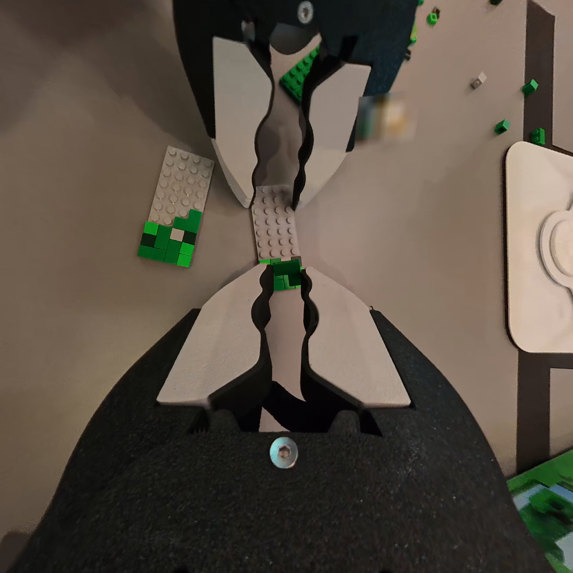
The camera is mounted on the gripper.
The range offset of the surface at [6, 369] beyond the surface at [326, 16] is 0.05 meters.
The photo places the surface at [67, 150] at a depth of 0.15 meters.
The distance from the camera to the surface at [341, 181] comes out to 0.21 meters.
